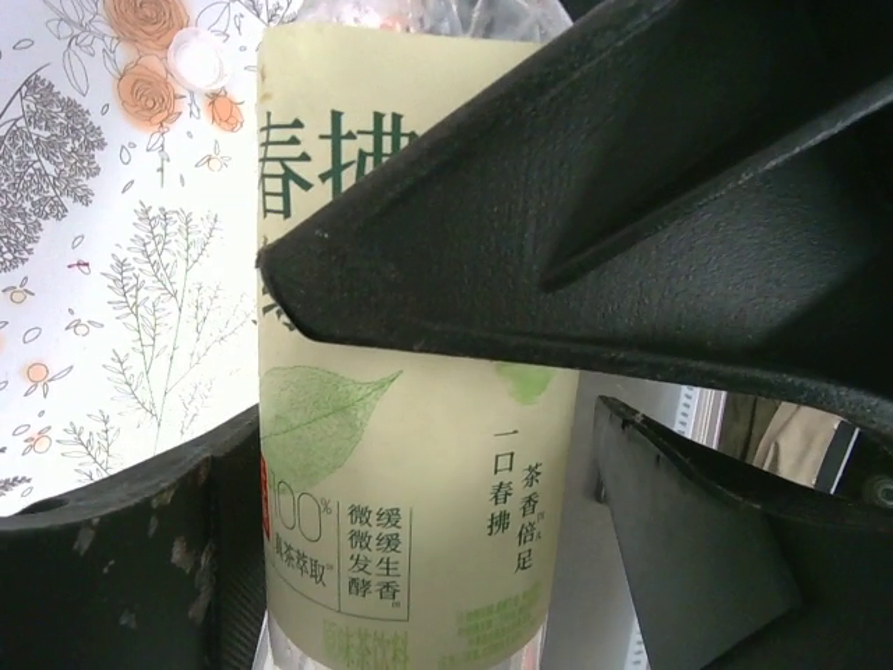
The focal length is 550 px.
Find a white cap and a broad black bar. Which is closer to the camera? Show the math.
White cap: at (200, 57), depth ≈ 29.1 cm
Broad black bar: at (628, 183), depth ≈ 6.5 cm
Depths: 6.5 < 29.1
Answer: broad black bar
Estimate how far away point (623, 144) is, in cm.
6.4
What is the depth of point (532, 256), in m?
0.066
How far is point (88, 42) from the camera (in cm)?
26.0
